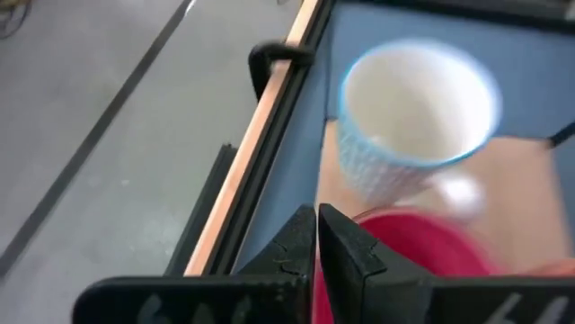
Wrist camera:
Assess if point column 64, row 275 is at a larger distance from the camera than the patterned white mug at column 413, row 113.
yes
